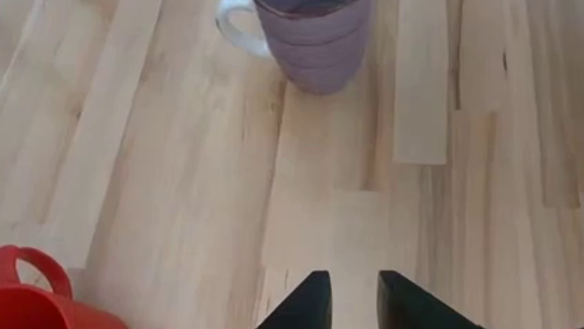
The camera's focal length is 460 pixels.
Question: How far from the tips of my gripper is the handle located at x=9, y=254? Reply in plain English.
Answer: I estimate 0.258m.

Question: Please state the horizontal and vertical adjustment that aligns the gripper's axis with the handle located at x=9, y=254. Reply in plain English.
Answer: Move 0.198m to the left and 0.066m down.

